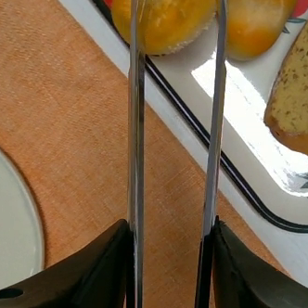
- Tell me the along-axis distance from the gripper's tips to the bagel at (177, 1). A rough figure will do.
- 13 cm
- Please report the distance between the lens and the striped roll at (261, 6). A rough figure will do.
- 23 cm
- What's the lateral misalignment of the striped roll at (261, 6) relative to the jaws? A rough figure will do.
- right by 5 cm
